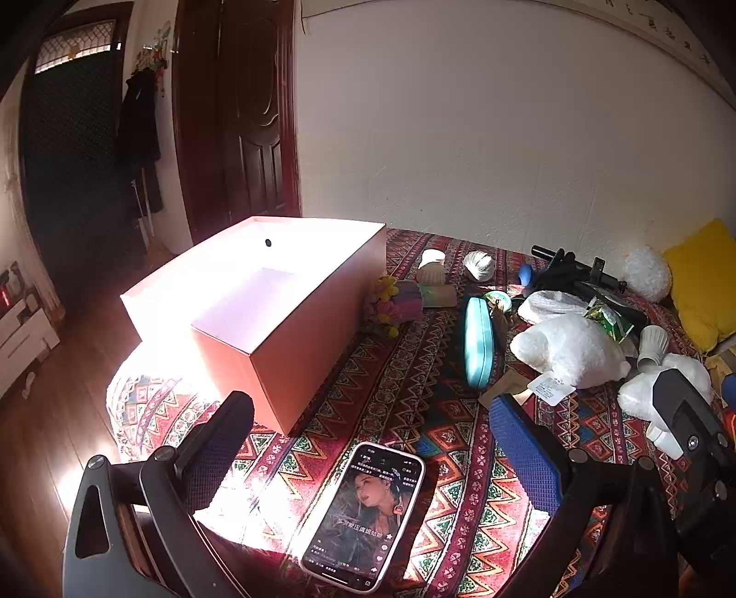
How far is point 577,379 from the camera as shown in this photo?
9.67 inches

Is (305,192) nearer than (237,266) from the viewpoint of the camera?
No

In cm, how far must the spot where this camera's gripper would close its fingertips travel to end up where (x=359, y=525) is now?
18.5

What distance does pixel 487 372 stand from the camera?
1.021 ft

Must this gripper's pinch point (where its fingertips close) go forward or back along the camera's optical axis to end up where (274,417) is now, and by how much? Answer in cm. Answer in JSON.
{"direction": "forward", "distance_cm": 13.5}

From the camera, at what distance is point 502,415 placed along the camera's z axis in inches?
3.89

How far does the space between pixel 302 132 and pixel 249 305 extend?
2.473ft

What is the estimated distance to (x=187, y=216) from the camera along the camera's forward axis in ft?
4.709

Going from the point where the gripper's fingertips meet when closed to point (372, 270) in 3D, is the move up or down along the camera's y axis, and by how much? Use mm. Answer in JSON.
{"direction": "up", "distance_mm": 98}

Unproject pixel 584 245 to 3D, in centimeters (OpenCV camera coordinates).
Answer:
(67.7, -20.0, 68.8)

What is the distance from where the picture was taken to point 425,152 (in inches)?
30.43

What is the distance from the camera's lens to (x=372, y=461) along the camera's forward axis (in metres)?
0.262

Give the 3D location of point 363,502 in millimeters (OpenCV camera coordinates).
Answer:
(-5, 185, 229)

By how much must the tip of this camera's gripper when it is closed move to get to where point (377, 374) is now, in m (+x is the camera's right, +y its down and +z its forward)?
(0.012, 0.052, 0.244)

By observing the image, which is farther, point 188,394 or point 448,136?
point 448,136

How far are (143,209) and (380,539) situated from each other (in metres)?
2.371

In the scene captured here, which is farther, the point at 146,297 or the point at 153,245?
the point at 153,245

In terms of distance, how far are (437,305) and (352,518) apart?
1.246 ft

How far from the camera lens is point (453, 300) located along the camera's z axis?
0.506 meters

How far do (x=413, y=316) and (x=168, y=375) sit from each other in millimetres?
405

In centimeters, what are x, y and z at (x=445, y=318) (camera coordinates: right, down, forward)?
(13.0, 1.4, 47.2)

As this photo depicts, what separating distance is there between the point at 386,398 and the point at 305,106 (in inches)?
39.74

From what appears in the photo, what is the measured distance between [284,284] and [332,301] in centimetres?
26.7

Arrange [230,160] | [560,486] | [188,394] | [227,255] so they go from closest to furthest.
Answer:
[560,486]
[188,394]
[227,255]
[230,160]

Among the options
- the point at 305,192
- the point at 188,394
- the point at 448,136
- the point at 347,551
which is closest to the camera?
the point at 347,551

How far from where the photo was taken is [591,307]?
0.334m

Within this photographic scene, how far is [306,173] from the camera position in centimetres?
98.8
